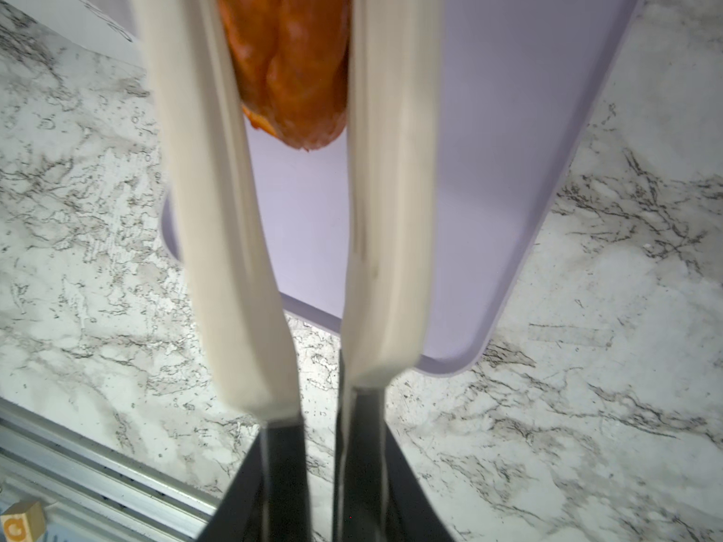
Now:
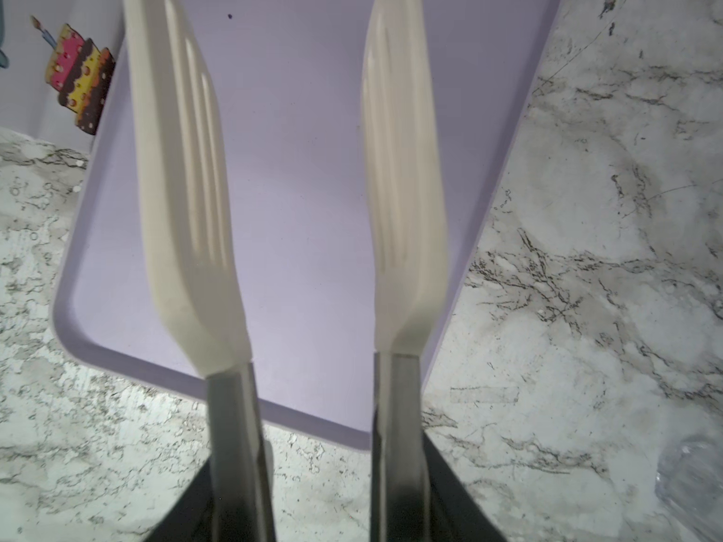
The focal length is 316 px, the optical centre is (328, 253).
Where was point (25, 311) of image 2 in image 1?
[140, 222]
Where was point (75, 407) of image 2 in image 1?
[175, 307]
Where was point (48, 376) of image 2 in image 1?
[156, 279]
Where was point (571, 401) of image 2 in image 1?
[683, 354]
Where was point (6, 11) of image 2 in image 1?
out of view
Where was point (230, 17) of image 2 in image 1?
out of view
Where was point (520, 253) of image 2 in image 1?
[624, 177]
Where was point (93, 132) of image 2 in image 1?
hidden
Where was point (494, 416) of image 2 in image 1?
[580, 359]
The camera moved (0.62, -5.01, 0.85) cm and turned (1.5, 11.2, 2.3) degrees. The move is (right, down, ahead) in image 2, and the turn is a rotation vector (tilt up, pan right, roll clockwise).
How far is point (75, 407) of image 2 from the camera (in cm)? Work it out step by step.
In image 1: (175, 307)
Lens distortion: small, but non-square pixels can throw off triangulation
Estimated depth ≈ 23.4 cm
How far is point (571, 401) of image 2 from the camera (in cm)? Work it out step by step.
In image 1: (683, 354)
Lens distortion: small, but non-square pixels can throw off triangulation
Estimated depth ≈ 26.0 cm
